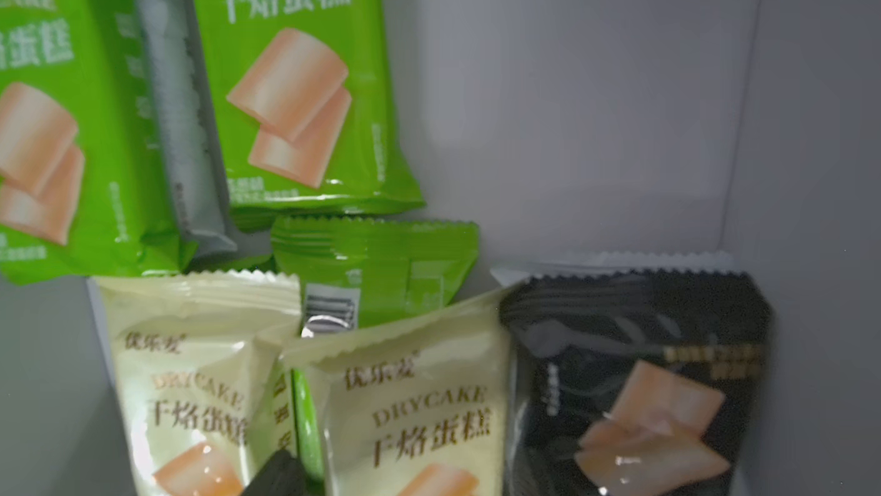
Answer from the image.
The arm's lateral step to align the jaws with the black cookie packet at (642, 349) is 5 centimetres right.
The distance from the camera to the cream packet at (409, 380) is 9 centimetres.
The vertical component of the black cookie packet at (642, 349)'s offset from the gripper axis, in the wrist image, is 3 centimetres up.
